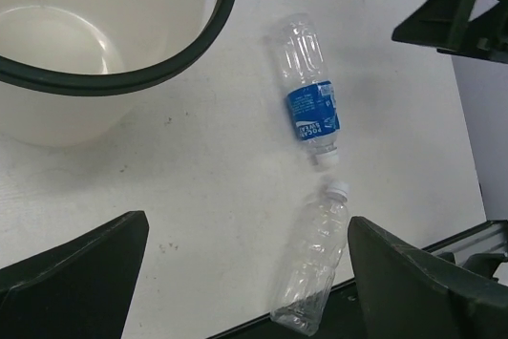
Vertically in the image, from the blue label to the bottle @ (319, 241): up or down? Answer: down
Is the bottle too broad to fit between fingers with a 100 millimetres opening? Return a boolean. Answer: false
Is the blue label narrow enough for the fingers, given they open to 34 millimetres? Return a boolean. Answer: false
